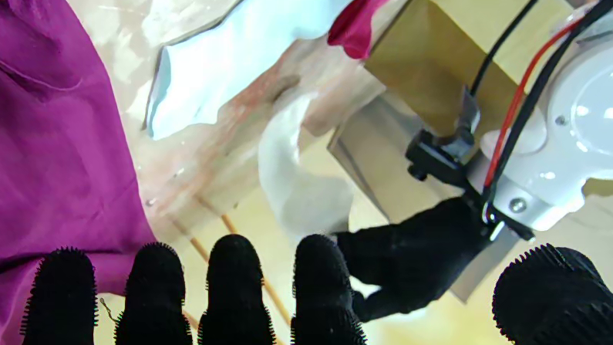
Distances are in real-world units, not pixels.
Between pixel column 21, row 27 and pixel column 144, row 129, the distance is 13 cm.
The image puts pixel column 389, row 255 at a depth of 36 cm.
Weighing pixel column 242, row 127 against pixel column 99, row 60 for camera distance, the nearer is pixel column 99, row 60.
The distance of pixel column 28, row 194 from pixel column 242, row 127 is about 20 cm.
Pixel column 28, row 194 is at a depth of 17 cm.
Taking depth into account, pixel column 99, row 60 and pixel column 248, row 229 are 54 cm apart.
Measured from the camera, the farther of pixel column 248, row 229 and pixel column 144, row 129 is pixel column 248, row 229.
